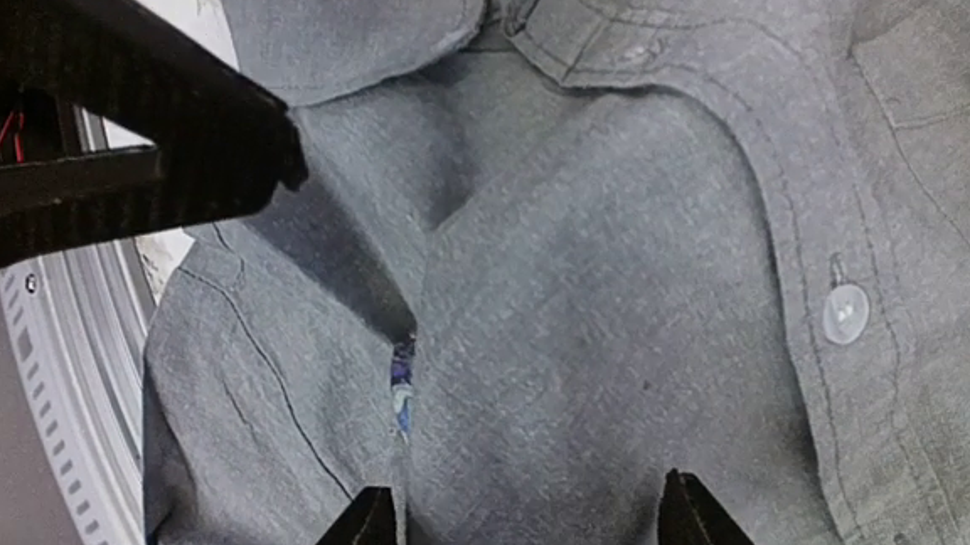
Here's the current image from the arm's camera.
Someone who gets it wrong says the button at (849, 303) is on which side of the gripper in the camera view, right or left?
Left.
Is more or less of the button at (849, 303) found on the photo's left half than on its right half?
Less.
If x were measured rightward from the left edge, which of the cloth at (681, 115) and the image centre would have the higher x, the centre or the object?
The object.
